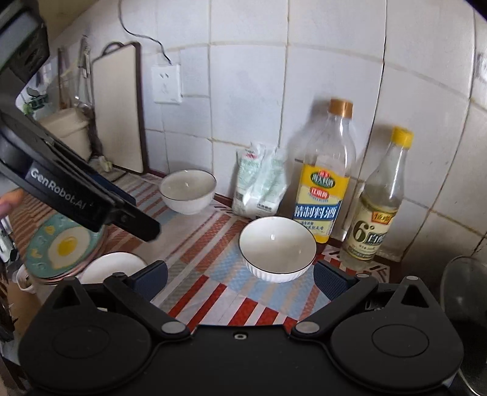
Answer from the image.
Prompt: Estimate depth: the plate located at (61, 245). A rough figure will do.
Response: Roughly 35 centimetres.

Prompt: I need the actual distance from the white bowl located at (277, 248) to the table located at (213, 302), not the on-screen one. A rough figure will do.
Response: approx 13 centimetres

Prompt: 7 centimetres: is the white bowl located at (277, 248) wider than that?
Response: yep

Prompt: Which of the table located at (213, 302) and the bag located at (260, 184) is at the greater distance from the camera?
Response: The bag is farther.

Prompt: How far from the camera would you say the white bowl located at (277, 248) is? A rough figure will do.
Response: That's 37 centimetres.

